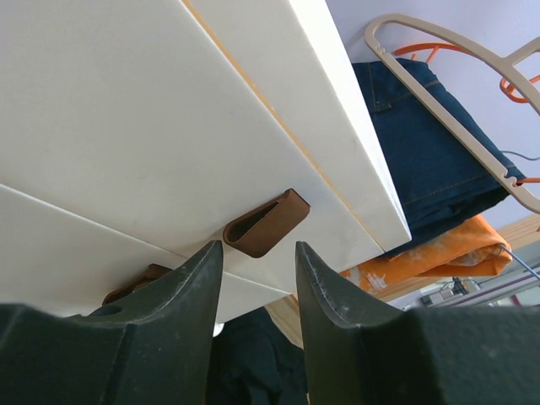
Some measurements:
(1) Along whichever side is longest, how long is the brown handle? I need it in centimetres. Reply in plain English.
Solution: The longest visible dimension of the brown handle is 3.5 centimeters.
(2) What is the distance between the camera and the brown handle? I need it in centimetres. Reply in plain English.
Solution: Relative to the camera, the brown handle sits at a depth of 13.7 centimeters.
